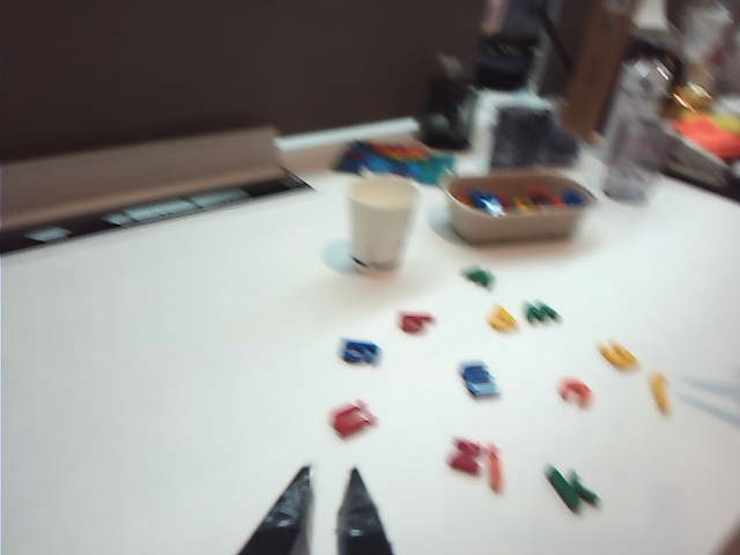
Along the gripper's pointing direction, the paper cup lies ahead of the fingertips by 39.8 centimeters.
